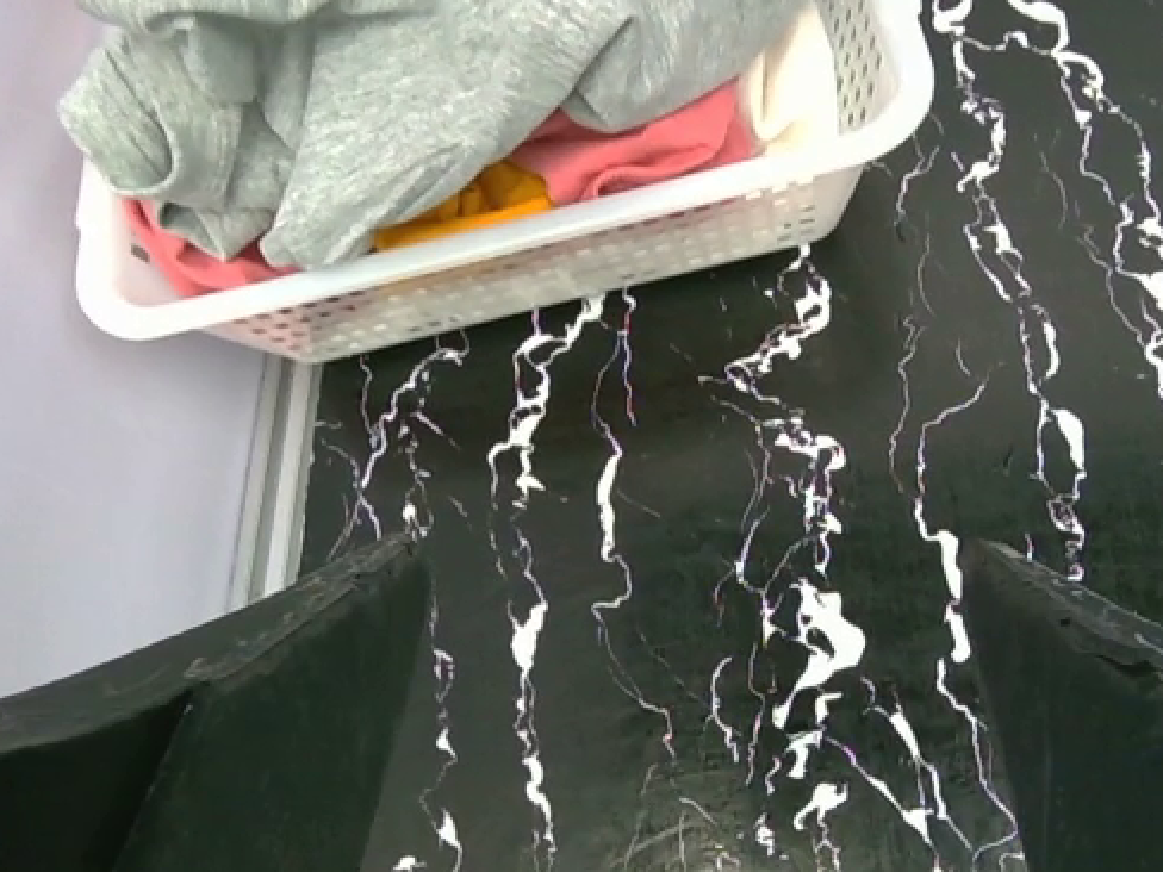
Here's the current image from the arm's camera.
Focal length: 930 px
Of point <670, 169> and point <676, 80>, point <676, 80> is higher.
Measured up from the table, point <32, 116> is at thirteen centimetres.
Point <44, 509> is eight centimetres above the table.
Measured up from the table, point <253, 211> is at twelve centimetres.
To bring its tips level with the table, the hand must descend twenty-three centimetres.
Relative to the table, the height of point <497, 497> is zero centimetres.
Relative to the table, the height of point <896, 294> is zero centimetres.
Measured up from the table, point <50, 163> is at eleven centimetres.
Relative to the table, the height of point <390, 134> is fifteen centimetres.
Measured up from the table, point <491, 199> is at ten centimetres.
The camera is thirty-seven centimetres above the table.
